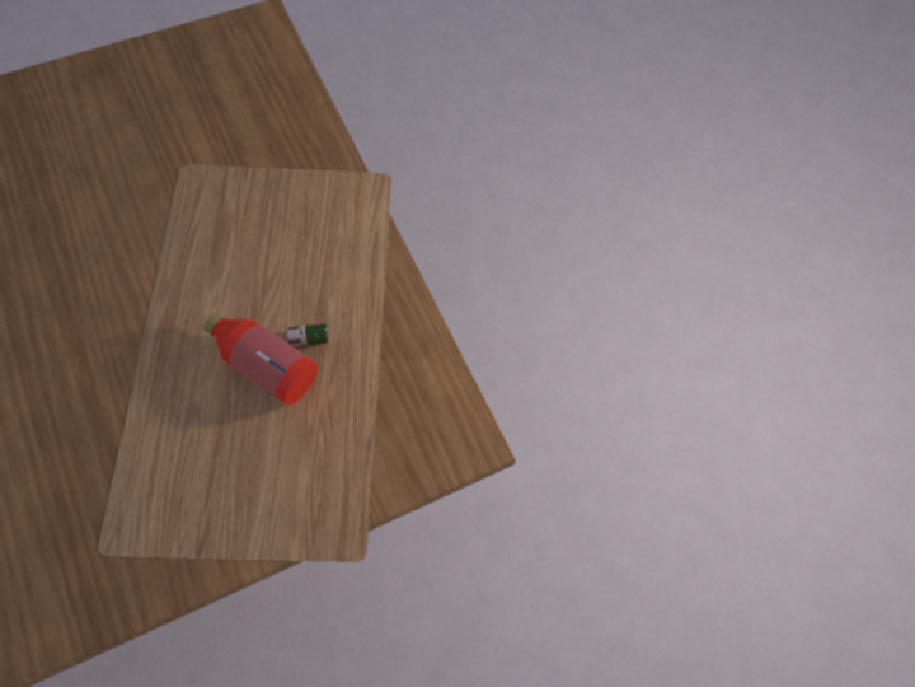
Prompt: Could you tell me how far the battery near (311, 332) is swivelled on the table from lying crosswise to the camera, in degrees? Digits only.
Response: 8

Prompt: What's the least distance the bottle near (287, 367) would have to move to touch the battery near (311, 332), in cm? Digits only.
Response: 0.8

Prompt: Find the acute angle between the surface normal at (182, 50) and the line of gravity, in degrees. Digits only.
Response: 0

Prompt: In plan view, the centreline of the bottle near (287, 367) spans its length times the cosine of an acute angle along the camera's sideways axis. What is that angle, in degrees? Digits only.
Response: 35

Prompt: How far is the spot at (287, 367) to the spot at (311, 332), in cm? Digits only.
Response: 7.7

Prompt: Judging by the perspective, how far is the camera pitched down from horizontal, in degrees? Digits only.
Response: 65

